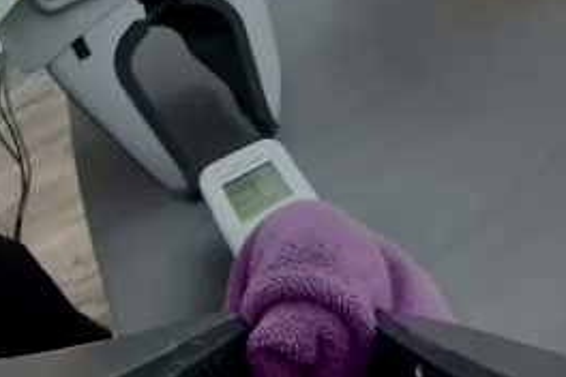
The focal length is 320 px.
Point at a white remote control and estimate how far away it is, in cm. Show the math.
Location: (258, 178)
Edge pixels: (213, 215), (293, 161)
Size in the image = √((293 − 213)² + (215 − 161)²) = 97 px
Physical size ≈ 4.9 cm
Distance = focal length × physical size / size in the image = 320 × 4.9 / 97 = 16.2 cm
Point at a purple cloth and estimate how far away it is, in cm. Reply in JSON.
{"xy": [314, 275], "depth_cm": 9.3}
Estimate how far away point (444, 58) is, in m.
0.263
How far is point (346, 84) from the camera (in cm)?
23.7
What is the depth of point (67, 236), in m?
0.860
